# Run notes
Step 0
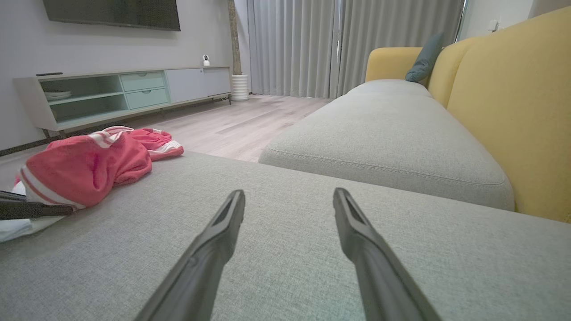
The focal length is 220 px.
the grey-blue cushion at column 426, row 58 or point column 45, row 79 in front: Point column 45, row 79
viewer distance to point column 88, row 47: 179 cm
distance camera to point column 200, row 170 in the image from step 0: 35 cm
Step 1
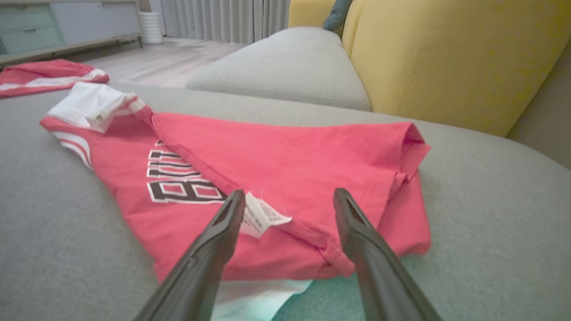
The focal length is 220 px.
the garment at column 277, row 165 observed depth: 22 cm
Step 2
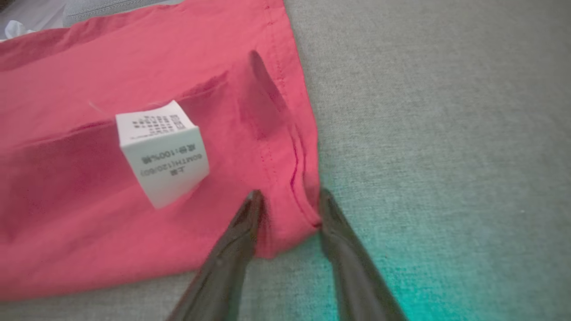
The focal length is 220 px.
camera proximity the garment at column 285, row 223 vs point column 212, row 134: The garment at column 285, row 223
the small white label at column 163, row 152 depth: 8 cm
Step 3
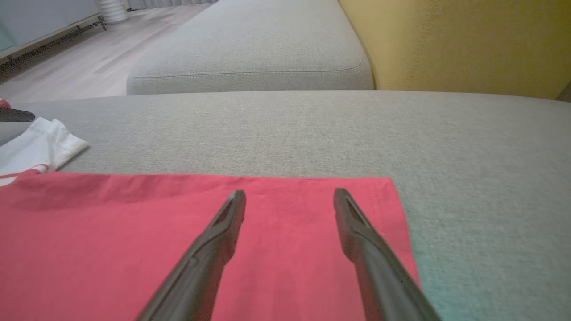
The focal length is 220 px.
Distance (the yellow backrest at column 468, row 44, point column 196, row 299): 46 cm
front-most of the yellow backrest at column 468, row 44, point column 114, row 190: Point column 114, row 190
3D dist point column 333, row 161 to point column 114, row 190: 16 cm
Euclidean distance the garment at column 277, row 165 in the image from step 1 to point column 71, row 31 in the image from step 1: 278 cm
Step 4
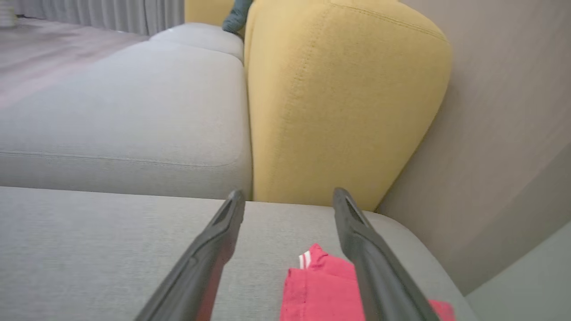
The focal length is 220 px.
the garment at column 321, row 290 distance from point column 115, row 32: 382 cm
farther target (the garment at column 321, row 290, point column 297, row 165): Point column 297, row 165
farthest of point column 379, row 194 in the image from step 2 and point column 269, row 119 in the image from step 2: Point column 269, row 119 in the image from step 2
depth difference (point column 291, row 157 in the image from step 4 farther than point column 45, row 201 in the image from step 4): 14 cm
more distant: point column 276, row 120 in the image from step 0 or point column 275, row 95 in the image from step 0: Point column 275, row 95 in the image from step 0
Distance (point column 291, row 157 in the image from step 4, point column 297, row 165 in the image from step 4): 2 cm
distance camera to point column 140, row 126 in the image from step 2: 9 cm
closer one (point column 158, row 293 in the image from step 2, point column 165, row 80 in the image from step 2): Point column 158, row 293 in the image from step 2
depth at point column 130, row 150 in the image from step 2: 8 cm
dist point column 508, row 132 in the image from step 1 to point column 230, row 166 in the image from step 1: 69 cm
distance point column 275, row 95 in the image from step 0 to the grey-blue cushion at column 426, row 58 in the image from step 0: 260 cm
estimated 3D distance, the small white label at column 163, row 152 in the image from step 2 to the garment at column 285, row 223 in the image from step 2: 6 cm
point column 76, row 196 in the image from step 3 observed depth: 16 cm
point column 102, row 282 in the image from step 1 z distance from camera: 14 cm
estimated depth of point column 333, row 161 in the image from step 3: 18 cm
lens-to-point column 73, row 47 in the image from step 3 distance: 197 cm
